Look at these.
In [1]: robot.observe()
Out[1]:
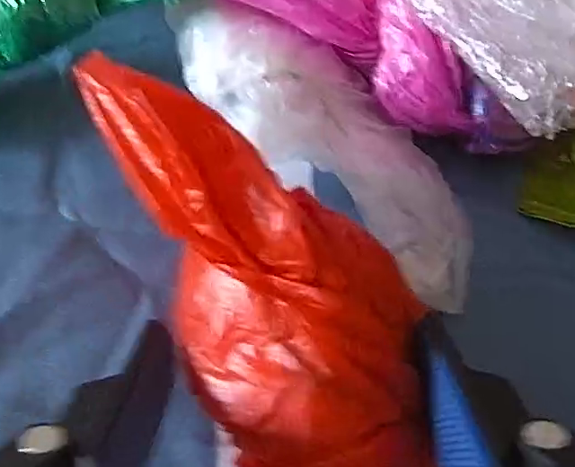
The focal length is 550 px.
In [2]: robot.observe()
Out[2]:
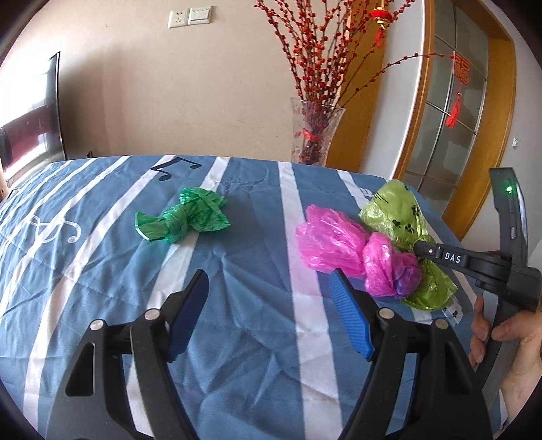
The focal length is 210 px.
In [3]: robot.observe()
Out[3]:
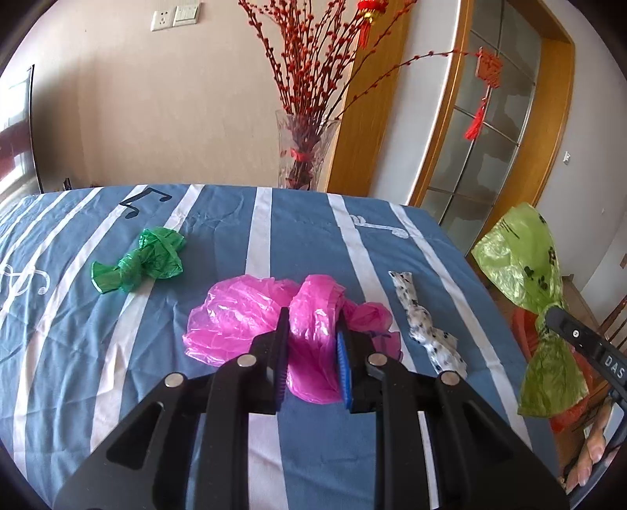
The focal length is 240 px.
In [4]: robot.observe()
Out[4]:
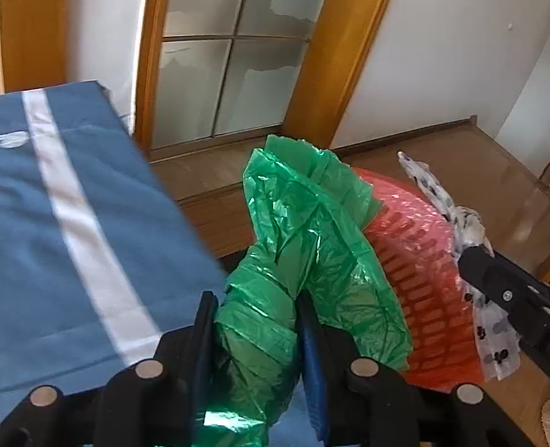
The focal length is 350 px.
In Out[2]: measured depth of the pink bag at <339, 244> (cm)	19.5
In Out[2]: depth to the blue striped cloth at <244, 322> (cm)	15.8
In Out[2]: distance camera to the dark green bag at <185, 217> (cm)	22.4
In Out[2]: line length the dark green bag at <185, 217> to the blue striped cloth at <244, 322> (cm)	13.3
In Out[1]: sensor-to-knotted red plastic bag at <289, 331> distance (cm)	9.9
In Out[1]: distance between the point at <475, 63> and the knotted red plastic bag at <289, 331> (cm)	8.9
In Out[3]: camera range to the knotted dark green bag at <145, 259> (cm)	22.6
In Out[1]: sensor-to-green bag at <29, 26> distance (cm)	16.2
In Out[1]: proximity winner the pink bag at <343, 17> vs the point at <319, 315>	point at <319, 315>
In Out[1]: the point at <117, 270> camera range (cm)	15.1
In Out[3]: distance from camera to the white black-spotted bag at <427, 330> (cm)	22.1
